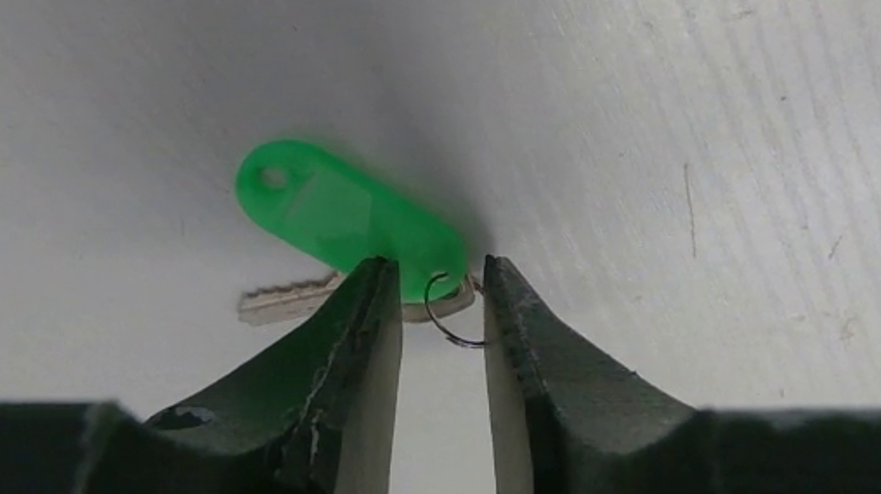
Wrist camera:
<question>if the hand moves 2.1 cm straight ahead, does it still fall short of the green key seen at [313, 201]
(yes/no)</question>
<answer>No.</answer>
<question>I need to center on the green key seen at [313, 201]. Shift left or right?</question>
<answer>left</answer>
